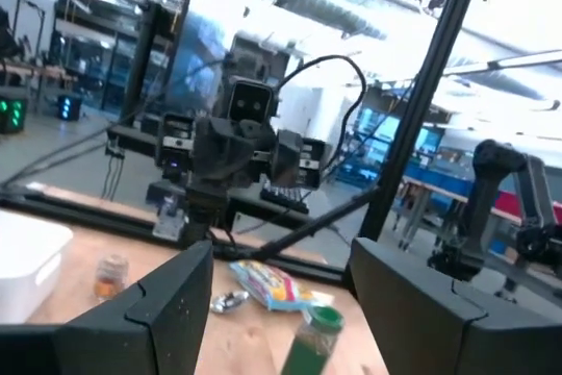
Query: Drag the small spice jar located at column 112, row 267 horizontally toward the nearest side edge of the frame. Which of its sides is at the front, right or left?
Result: Left.
Query: Suppose a bug flipped the camera feed horizontally. Would the small spice jar located at column 112, row 267 then show up to the left or right of the green-lidded spice jar located at column 315, row 339?
Result: Right.
Query: With y growing downward, would a filter keeping objects whose y is smaller than the y of the small spice jar located at column 112, row 267 keep the green-lidded spice jar located at column 315, row 339?
Result: No.
Query: In a Cartesian frame with y pointing up over the image, would subtracting the y of the green-lidded spice jar located at column 315, row 339 from the y of the small spice jar located at column 112, row 267 give a positive or negative number?
Result: Positive.
